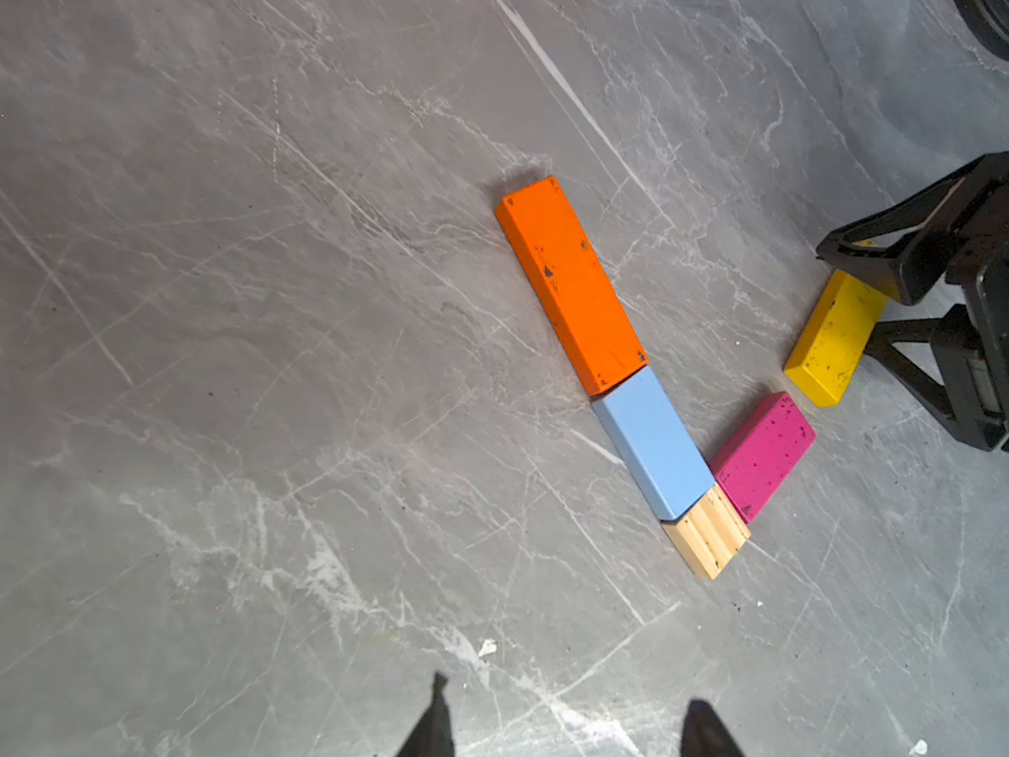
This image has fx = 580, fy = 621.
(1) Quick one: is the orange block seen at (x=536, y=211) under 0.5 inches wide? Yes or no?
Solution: No.
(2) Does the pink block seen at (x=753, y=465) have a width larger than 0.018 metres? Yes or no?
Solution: Yes.
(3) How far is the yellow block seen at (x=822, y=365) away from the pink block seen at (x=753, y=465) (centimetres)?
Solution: 6.8 centimetres.
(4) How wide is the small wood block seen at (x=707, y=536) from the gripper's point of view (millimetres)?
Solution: 32 millimetres.
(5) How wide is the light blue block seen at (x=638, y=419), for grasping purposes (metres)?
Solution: 0.032 metres.
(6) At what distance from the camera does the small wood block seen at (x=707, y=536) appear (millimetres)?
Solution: 259 millimetres.
